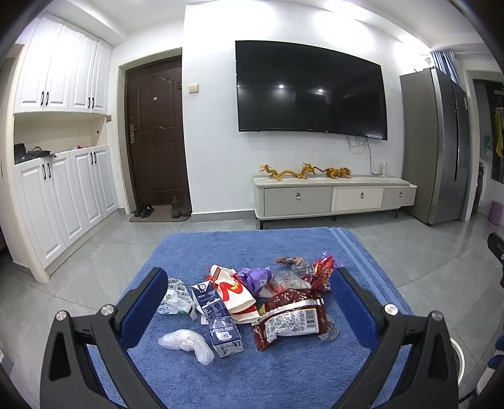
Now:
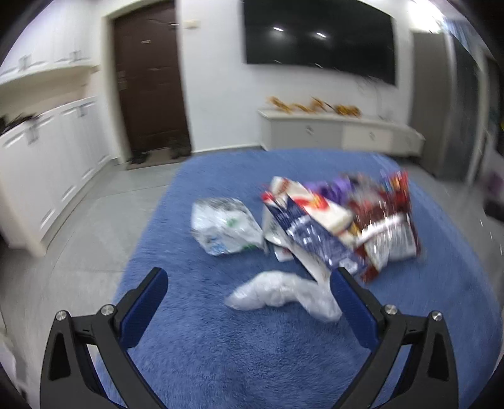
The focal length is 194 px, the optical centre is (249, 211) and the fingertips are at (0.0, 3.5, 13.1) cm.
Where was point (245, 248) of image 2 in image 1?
[179, 313]
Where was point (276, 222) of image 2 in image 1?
[197, 300]
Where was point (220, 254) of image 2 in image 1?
[166, 313]
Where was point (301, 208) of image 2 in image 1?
[219, 291]
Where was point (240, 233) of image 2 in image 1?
[175, 304]
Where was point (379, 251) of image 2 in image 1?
[271, 328]
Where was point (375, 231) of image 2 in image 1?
[273, 313]
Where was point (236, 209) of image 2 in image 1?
[176, 287]
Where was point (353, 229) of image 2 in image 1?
[262, 309]
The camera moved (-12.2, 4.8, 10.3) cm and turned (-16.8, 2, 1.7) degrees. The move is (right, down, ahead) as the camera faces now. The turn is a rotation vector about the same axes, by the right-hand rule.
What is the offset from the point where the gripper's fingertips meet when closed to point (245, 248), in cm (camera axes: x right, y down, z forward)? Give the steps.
Same point in image 1: (179, 313)
Lens distortion: too large to triangulate
Depth ≈ 22.1 cm
Right of the camera = (x − centre x) × depth ÷ focal length = (245 − 249) × 22.1 ÷ 194 = -0.5 cm
Down from the camera = (y − centre y) × depth ÷ focal length = (248 − 211) × 22.1 ÷ 194 = 4.2 cm
Offset = (right, down, depth) − fingertips = (-0.5, 4.2, 22.1) − (0.0, 3.5, 13.1) = (-0.5, 0.7, 9.0) cm
If I closed now, would that point be between the fingertips? no
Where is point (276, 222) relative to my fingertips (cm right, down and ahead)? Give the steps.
Same point in image 1: (197, 300)
Lens distortion: too large to triangulate
Depth ≈ 22.3 cm
Right of the camera = (x − centre x) × depth ÷ focal length = (276 − 249) × 22.3 ÷ 194 = 3.1 cm
Down from the camera = (y − centre y) × depth ÷ focal length = (222 − 211) × 22.3 ÷ 194 = 1.3 cm
Offset = (right, down, depth) − fingertips = (3.1, 1.3, 22.3) − (0.0, 3.5, 13.1) = (3.1, -2.2, 9.2) cm
If I closed now, would that point be between the fingertips? no
